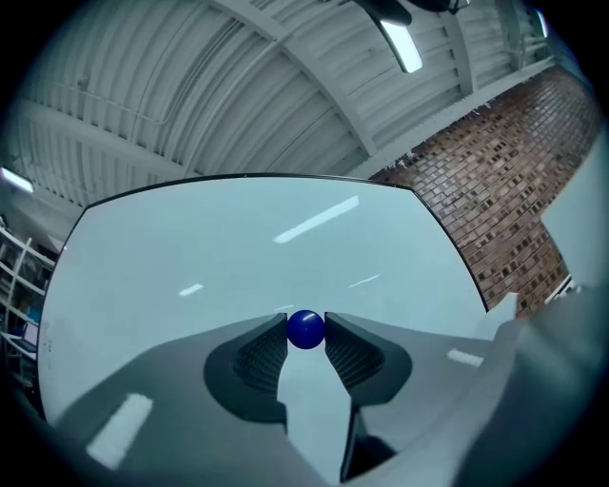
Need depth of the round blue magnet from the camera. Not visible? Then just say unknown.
10.1 cm
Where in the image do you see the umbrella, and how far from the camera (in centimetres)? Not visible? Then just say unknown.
unknown
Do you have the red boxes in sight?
no
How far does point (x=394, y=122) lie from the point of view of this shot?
137.3 cm
